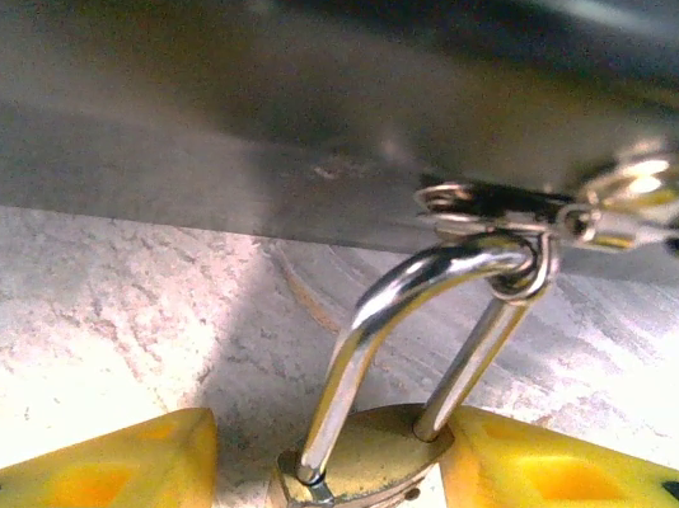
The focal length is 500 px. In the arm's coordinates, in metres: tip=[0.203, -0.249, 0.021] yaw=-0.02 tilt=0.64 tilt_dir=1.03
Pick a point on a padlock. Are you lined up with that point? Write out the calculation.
Padlock: at (354, 474)
Spot straight below the gripper: (322, 433)
Gap right in the picture ≈ 0.002 m
Gap up in the picture ≈ -0.005 m
Picture right, in the arm's axes = (cos(yaw), sin(yaw)) = (cos(-0.02), sin(-0.02)) = (1.000, -0.020)
Picture up, in the arm's axes = (-sin(yaw), cos(yaw)) = (0.020, 1.000)
Move = gap right × picture right + gap up × picture up = 0.002 × (1.000, -0.020) + (-0.005) × (0.020, 1.000) = (0.002, -0.005) m
Target = tip + move = (0.203, -0.249) + (0.002, -0.005) = (0.205, -0.254) m
Distance to move = √(0.002² + (-0.005)²) = 0.005 m
Lined up (within 0.02 m)? 0.005 < 0.02, so yes
